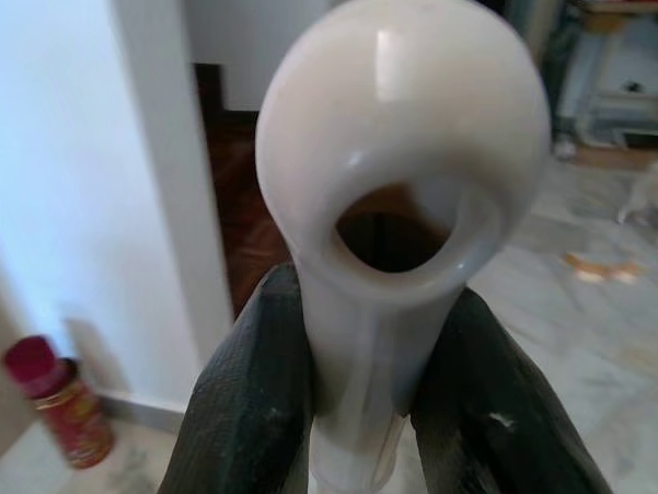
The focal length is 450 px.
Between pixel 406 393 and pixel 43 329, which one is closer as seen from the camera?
pixel 406 393

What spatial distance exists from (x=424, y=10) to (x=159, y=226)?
682 mm

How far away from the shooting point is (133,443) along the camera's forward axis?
3.117 ft

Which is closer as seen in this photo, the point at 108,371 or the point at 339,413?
the point at 339,413

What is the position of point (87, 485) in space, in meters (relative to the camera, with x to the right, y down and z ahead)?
(-0.483, 0.476, 0.873)

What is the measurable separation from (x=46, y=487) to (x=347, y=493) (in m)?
1.037

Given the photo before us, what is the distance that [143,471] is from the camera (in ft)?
2.946

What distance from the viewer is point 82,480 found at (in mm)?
884

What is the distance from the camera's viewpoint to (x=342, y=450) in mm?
93

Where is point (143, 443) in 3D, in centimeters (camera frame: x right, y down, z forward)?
(-40.1, 42.4, 95.0)

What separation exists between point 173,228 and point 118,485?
0.562 meters

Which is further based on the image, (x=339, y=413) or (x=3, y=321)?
(x=3, y=321)

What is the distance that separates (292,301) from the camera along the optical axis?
2.89 inches

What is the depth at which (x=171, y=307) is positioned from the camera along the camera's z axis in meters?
0.775

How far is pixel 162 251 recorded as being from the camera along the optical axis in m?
0.713

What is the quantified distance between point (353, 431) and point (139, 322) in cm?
81.5

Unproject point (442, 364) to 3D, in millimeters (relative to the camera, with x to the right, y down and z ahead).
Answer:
(17, 18, 67)

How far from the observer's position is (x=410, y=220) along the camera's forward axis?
0.062 metres

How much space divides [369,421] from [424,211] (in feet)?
0.134

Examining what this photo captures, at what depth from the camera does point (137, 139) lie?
60.3cm
